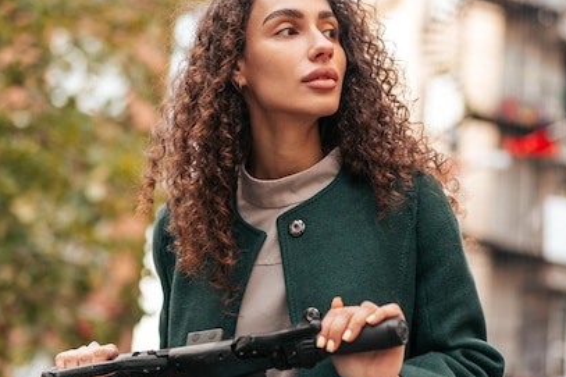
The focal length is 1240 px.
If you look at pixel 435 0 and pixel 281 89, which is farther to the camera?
pixel 435 0

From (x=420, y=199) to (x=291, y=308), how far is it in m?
0.30

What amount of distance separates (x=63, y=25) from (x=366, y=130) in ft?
25.2

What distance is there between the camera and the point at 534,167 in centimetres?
2338

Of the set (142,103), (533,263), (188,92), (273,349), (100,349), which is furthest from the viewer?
(533,263)

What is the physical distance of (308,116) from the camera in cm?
217

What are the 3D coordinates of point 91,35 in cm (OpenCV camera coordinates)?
(-170, -136, 1096)

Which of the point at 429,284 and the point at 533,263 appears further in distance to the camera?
the point at 533,263

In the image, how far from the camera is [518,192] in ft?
75.8

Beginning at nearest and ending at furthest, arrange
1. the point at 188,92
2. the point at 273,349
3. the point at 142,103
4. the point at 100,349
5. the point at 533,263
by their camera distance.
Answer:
the point at 273,349 → the point at 100,349 → the point at 188,92 → the point at 142,103 → the point at 533,263

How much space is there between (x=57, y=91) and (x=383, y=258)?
9.15 m

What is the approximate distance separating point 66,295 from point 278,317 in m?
8.32

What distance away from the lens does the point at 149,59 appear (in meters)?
12.5

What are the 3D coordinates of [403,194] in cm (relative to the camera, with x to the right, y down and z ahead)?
(21, 1, 211)

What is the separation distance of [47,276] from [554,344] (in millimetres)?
15018

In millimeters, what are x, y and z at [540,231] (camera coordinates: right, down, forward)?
(4712, 791, 22758)

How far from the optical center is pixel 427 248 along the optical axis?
205 cm

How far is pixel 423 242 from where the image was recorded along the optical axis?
2053 mm

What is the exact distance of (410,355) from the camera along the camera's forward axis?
2.04m

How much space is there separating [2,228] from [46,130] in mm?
1503

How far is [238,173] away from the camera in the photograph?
7.52 feet

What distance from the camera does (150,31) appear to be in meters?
10.4

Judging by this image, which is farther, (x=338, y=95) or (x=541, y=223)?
(x=541, y=223)
